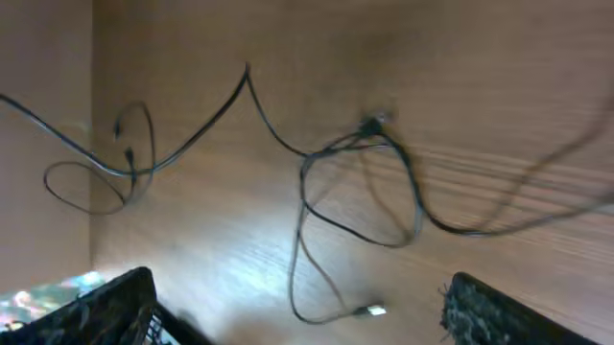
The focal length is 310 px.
<question>Where do I need to move, side to side and up and down, to be pointing at the small pale plug near column 374, row 309 (centimeters)?</question>
<answer>6.9 to the right; 18.0 down</answer>
<question>Please estimate how far the small pale plug near column 374, row 309 lies ahead of the gripper tips along its pointing axis. Measure in centimeters. Leave out the unit.</question>
<answer>15.2</answer>
